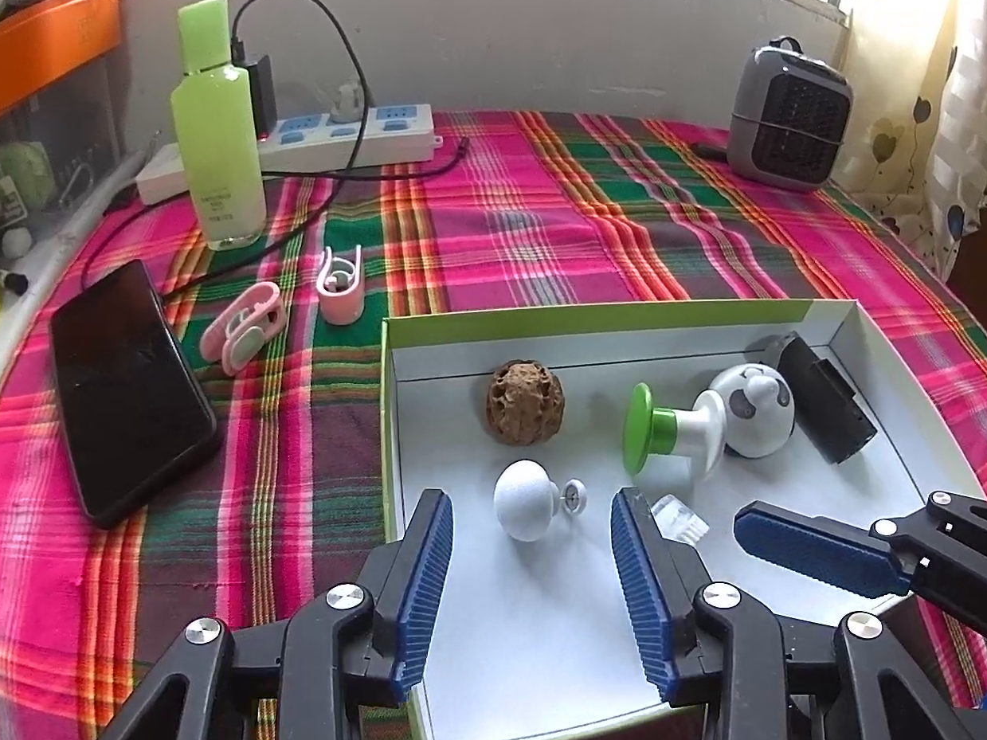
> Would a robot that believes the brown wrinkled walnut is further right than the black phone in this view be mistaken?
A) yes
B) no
B
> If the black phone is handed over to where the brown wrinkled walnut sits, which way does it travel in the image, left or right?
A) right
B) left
A
